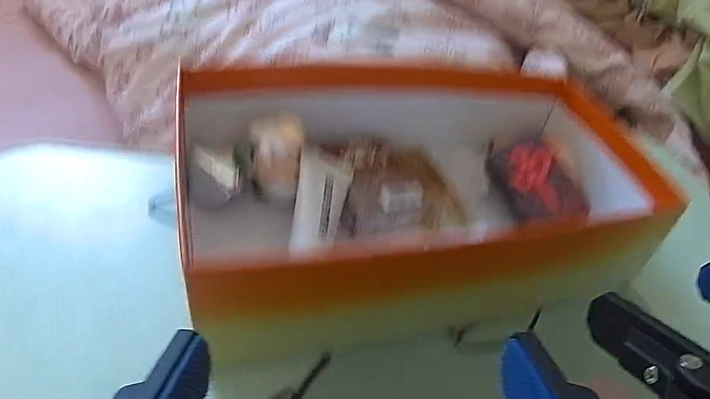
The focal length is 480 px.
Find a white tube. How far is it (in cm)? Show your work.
Location: (324, 180)
Edges: (296, 197), (345, 204)
Apparent span = √((345 - 296)² + (204 - 197)²) = 49 px
Actual span ≈ 2.2 cm
Depth = focal length · actual span / apparent span = 480 · 2.2 / 49 = 21.6 cm
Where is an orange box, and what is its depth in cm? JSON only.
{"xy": [259, 300], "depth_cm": 15.0}
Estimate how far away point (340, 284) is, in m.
0.156
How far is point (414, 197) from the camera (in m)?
0.245
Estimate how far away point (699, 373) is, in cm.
9.5
